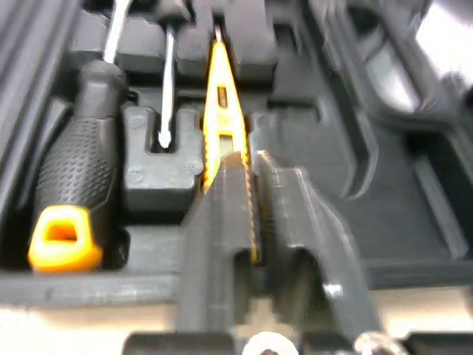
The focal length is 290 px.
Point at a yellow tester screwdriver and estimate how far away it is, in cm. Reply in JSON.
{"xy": [219, 110], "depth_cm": 12.5}
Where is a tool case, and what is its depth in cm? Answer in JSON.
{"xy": [414, 184], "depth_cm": 12.9}
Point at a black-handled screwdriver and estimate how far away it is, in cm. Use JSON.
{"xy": [74, 178], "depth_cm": 9.1}
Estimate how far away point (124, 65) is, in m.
0.135
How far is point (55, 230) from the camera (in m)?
0.084
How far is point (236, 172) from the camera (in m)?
0.082
